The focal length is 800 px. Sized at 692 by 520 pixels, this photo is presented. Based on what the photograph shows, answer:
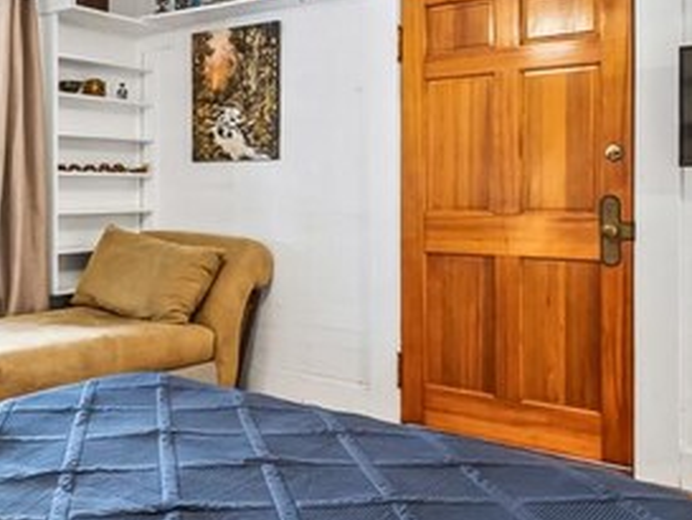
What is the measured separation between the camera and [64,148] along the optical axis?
13.9 ft

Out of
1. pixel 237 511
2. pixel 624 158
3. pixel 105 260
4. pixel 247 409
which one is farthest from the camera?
pixel 105 260

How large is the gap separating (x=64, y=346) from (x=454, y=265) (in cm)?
177

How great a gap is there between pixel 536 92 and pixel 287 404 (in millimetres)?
2086

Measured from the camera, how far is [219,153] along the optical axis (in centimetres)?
445

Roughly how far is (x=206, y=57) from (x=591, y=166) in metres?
2.20

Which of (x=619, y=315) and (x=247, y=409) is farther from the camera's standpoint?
(x=619, y=315)

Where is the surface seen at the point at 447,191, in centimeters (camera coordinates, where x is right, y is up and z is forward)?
(45, 33, 377)

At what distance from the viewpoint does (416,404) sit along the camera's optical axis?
12.9 ft

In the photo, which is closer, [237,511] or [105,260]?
[237,511]

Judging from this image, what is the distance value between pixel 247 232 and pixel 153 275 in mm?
685

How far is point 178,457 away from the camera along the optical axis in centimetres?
159

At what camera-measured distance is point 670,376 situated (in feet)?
11.0

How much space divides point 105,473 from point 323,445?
0.45 meters

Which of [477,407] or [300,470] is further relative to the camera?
[477,407]

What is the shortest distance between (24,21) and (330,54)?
1609 mm

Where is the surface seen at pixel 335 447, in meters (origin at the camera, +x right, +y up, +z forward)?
(-0.03, -0.38, 1.69)

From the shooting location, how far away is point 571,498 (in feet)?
4.87

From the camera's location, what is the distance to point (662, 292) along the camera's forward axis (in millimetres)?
3328

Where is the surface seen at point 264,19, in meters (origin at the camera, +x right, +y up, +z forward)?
(-0.45, 1.31, 4.21)

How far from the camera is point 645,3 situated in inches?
128

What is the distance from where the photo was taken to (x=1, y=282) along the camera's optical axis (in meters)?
3.89

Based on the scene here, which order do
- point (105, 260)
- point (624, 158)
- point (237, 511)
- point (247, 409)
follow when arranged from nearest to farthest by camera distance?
point (237, 511)
point (247, 409)
point (624, 158)
point (105, 260)
